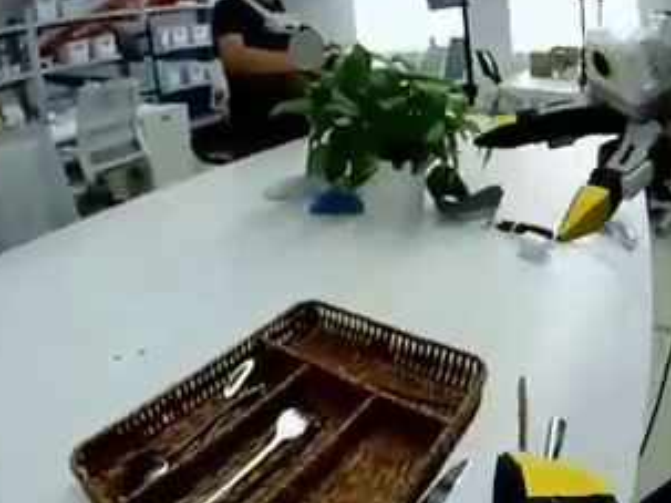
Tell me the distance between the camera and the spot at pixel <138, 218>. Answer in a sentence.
The image puts the spot at pixel <138, 218> at a depth of 1.035 m.
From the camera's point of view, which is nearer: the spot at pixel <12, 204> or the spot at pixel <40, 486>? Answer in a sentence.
From the camera's viewpoint, the closer of the spot at pixel <12, 204> and the spot at pixel <40, 486> is the spot at pixel <40, 486>.
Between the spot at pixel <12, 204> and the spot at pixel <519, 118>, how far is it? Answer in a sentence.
The distance separating the spot at pixel <519, 118> and the spot at pixel <12, 204> is roughly 1.151 m.
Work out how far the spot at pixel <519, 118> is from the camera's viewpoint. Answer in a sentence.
The spot at pixel <519, 118> is at a depth of 0.389 m.
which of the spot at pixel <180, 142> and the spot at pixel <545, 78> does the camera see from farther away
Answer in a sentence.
Comparing the spot at pixel <545, 78> and the spot at pixel <180, 142>, the more distant object is the spot at pixel <545, 78>.
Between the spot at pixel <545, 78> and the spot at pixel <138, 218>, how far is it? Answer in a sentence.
The estimated distance from the spot at pixel <545, 78> to the spot at pixel <138, 218> is 3.842 m.
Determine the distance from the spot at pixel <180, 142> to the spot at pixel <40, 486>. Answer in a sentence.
distance from the spot at pixel <180, 142> to the spot at pixel <40, 486> is roughly 3.040 m
